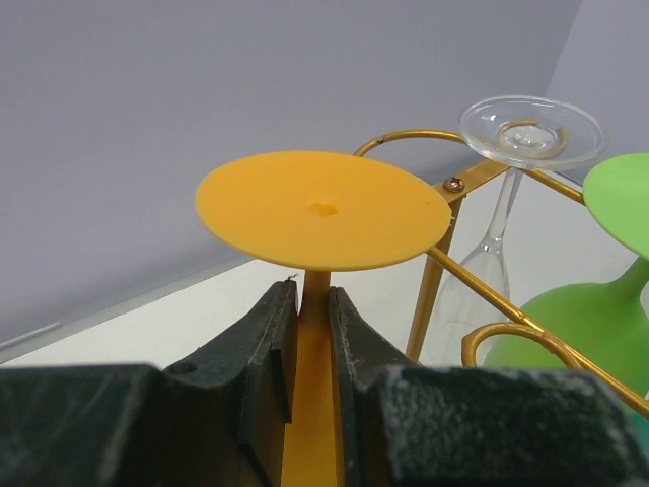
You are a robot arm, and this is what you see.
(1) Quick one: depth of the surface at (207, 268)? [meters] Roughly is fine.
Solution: From the lens, the surface at (207, 268) is about 0.61 m away.
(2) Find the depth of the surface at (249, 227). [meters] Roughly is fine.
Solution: Relative to the camera, the surface at (249, 227) sits at a depth of 0.11 m.
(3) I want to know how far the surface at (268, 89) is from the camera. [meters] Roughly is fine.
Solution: From where the picture was taken, the surface at (268, 89) is about 0.49 m away.
